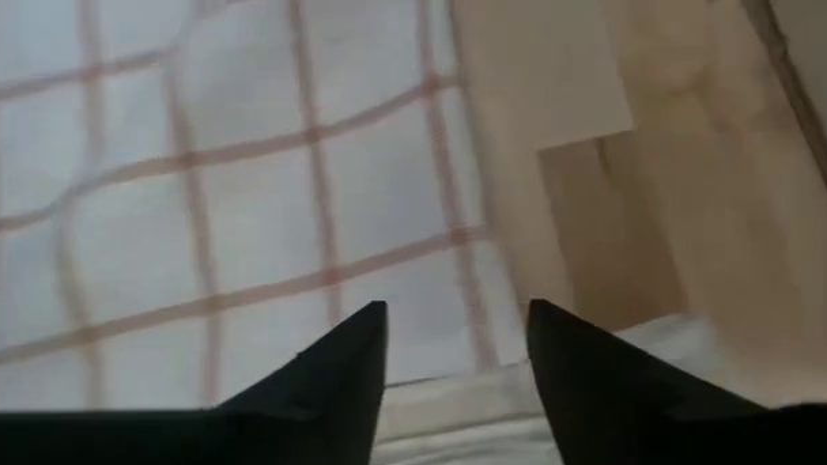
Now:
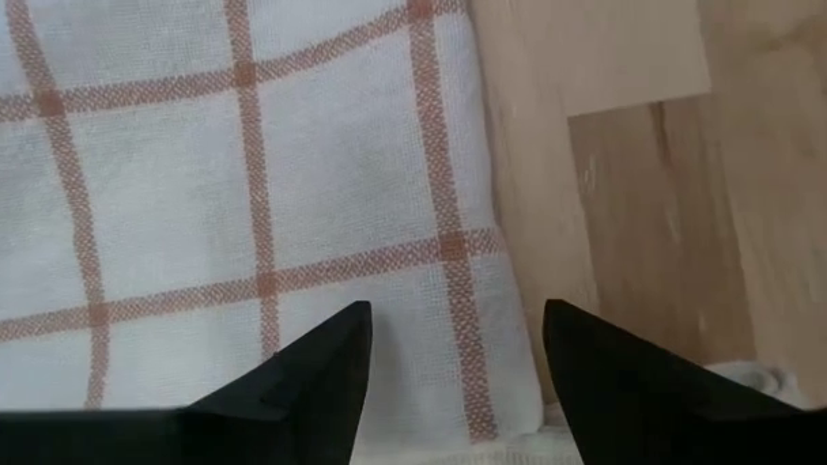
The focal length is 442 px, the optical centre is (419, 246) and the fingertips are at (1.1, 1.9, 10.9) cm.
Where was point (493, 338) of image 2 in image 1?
[490, 300]
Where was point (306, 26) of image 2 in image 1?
[355, 101]
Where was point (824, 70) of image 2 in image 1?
[712, 108]
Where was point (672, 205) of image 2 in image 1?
[617, 207]
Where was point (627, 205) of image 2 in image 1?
[584, 209]
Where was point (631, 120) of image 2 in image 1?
[582, 151]
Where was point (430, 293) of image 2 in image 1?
[445, 269]
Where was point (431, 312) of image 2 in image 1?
[446, 284]
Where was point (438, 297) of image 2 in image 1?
[450, 271]
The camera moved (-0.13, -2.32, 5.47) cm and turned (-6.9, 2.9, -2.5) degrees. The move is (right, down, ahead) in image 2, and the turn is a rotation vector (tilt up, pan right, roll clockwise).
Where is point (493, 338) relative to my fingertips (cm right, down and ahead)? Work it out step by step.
In image 1: (490, 300)
Lens distortion: small
With the camera's turn undone = (490, 300) rotated by (6.9, -2.9, 2.5) degrees = (466, 249)
Disparity in y = 249 - 338 = -89 px
Pixels from centre = 249 - 246 = 3 px
Depth = (focal length * move down - pixels from centre * move ahead) / disparity = (442 * (-2.32) - 3 * 5.47) / (-89) = (-1025.44 - 16.41) / (-89) = -1041.85 / (-89) = 11.7 cm
Right of the camera = (x - centre x) * depth / focal length = (493 - 419) * 11.7 / 442 = 2.0 cm
Down from the camera = (y - centre y) * depth / focal length = (338 - 246) * 11.7 / 442 = 2.4 cm
Offset = (right, down, depth) - fingertips = (2.0, 2.4, 11.7) - (1.1, 1.9, 10.9) = (0.9, 0.5, 0.8) cm
Would closing now pinch that exact spot? maybe
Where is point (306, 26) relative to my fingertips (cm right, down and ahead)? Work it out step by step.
In image 1: (355, 101)
Lens distortion: small
With the camera's turn undone = (355, 101) rotated by (6.9, -2.9, 2.5) degrees = (336, 34)
Disparity in x = 336 - 306 = 30 px
Pixels from centre = 336 - 419 = -83 px
Depth = (focal length * move right - pixels from centre * move ahead) / disparity = (442 * (-0.13) - (-83) * 5.47) / 30 = (-57.46 - (-454.01)) / 30 = 396.55 / 30 = 13.2 cm
Right of the camera = (x - centre x) * depth / focal length = (306 - 419) * 13.2 / 442 = -3.4 cm
Down from the camera = (y - centre y) * depth / focal length = (26 - 246) * 13.2 / 442 = -6.6 cm
Offset = (right, down, depth) - fingertips = (-3.4, -6.6, 13.2) - (1.1, 1.9, 10.9) = (-4.5, -8.5, 2.3) cm
Would closing now pinch that exact spot? no
